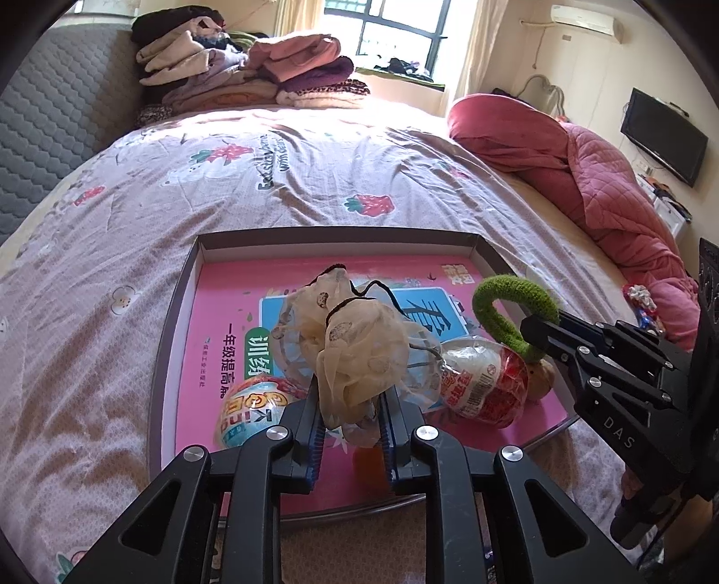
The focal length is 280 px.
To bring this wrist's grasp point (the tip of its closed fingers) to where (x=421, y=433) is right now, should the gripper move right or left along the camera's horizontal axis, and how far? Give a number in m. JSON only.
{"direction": "right", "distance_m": 0.020}

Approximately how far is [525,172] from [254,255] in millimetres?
780

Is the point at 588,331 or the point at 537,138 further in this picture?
the point at 537,138

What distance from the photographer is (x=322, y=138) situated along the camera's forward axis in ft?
1.644

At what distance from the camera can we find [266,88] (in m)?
0.797

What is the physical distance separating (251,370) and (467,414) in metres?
0.141

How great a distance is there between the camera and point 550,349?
13.3 cm

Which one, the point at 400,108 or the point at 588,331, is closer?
the point at 588,331

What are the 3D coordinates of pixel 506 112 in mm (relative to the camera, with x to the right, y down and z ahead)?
(436, -567, 564)

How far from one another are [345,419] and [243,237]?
204mm

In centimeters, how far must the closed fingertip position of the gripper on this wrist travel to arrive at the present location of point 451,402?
6.6

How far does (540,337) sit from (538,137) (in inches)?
30.41

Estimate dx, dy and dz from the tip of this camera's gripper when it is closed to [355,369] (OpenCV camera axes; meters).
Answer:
(0.000, -0.015, -0.042)

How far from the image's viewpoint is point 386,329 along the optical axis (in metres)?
0.100

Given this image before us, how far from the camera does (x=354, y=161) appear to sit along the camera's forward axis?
1.435 ft

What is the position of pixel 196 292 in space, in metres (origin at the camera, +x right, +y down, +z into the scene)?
(-0.134, -0.014, 0.207)

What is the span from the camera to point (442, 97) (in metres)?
2.150

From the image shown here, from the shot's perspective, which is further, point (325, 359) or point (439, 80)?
point (439, 80)

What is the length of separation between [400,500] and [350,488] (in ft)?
0.108

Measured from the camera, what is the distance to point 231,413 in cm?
10.5

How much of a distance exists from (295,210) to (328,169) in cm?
14.1

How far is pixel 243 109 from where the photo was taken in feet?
2.374

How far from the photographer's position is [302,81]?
768mm

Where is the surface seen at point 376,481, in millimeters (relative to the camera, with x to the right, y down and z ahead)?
(11, 88, 121)

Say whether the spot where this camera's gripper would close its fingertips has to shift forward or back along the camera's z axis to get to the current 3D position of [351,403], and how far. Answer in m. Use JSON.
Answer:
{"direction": "back", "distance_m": 0.045}

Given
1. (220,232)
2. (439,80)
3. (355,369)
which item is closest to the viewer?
(355,369)

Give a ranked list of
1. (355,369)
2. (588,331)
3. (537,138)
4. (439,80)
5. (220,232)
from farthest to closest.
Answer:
1. (439,80)
2. (537,138)
3. (220,232)
4. (588,331)
5. (355,369)
